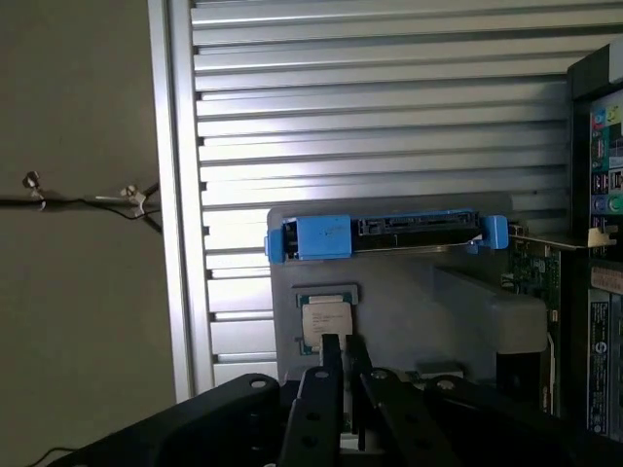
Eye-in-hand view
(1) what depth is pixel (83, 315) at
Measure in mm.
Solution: About 1181 millimeters.
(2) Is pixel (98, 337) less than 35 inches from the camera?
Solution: Nope.
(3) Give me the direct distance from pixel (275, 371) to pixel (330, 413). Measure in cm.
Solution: About 27.3 centimeters.
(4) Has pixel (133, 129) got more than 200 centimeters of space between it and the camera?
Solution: Nope.
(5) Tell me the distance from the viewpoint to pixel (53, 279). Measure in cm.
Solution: About 117.9 centimeters.
